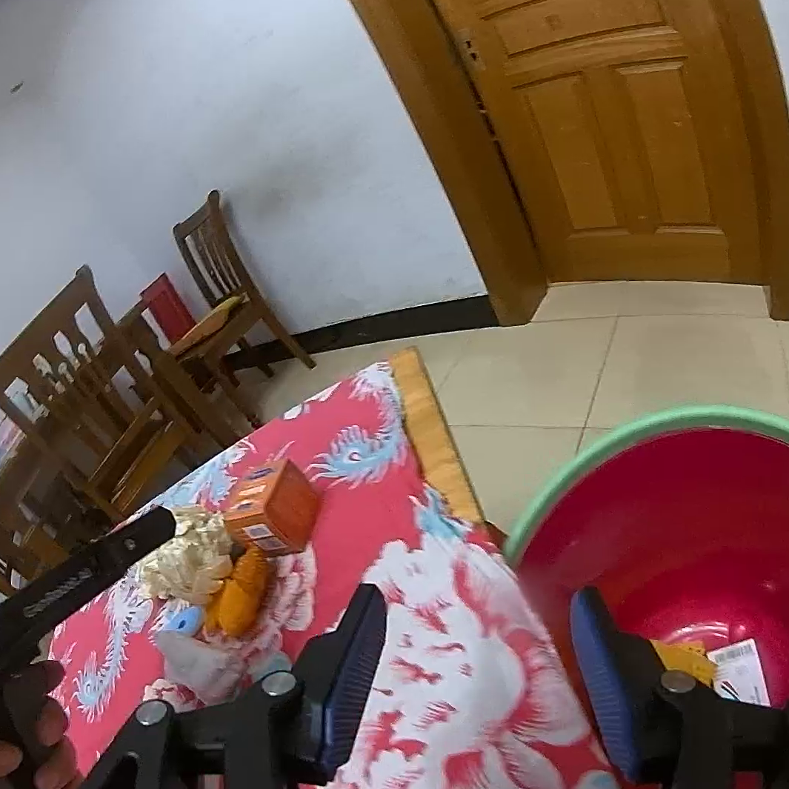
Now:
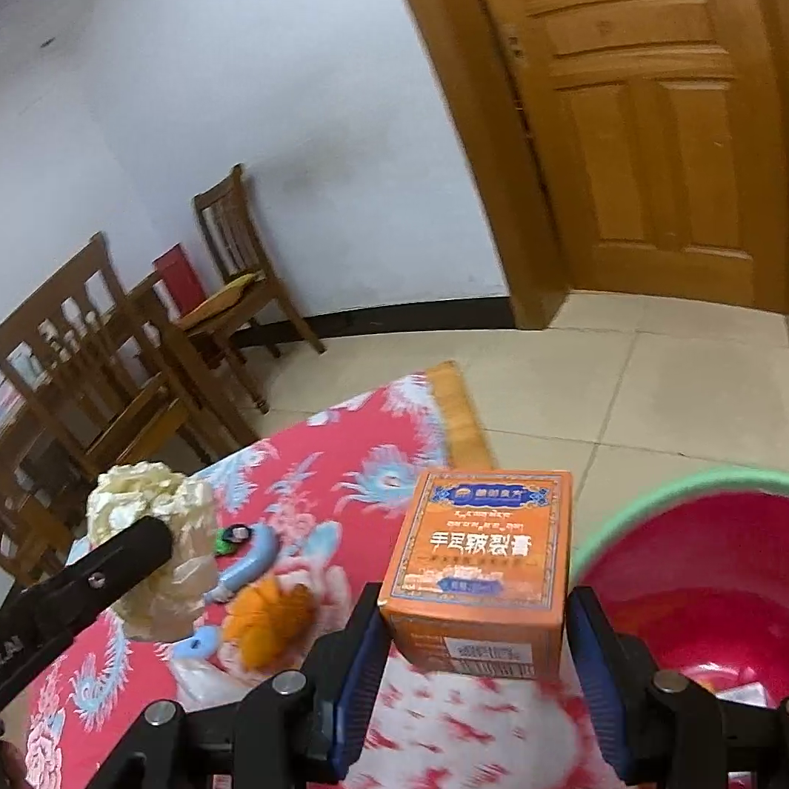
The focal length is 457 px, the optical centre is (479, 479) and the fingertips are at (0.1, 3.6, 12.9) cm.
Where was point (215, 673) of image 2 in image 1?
[197, 643]
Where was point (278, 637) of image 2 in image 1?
[253, 604]
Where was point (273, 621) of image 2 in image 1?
[246, 589]
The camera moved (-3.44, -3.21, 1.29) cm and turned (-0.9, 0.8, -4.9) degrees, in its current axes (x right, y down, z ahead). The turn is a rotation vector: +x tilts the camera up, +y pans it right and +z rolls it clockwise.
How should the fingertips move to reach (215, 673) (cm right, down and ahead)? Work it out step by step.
Same point in image 1: (197, 643)
Lens distortion: too large to triangulate
Estimated depth: about 22.2 cm
Right of the camera: about -15.8 cm
Down from the camera: about 11.7 cm
Offset = (right, down, depth) - fingertips = (-15.8, 11.7, 22.2) - (0.1, 3.6, 12.9) = (-15.9, 8.1, 9.3) cm
Would the fingertips close on that exact spot? no
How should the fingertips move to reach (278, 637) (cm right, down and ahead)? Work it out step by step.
Same point in image 1: (253, 604)
Lens distortion: too large to triangulate
Estimated depth: about 23.7 cm
Right of the camera: about -11.8 cm
Down from the camera: about 9.3 cm
Offset = (right, down, depth) - fingertips = (-11.8, 9.3, 23.7) - (0.1, 3.6, 12.9) = (-11.9, 5.7, 10.8) cm
Would the fingertips close on that exact spot? no
